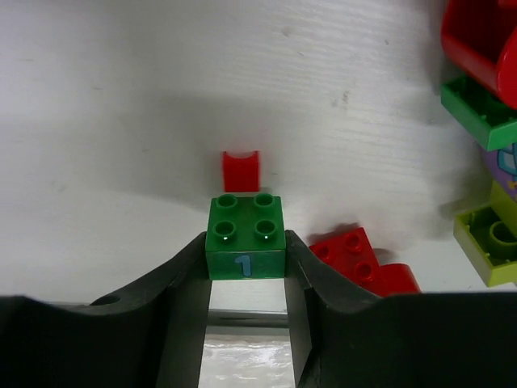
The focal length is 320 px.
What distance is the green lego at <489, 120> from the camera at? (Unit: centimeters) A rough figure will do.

10 cm

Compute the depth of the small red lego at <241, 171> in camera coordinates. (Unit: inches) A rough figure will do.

6 in

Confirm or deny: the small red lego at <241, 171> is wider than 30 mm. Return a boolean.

false

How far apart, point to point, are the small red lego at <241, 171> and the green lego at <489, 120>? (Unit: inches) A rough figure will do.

4 in

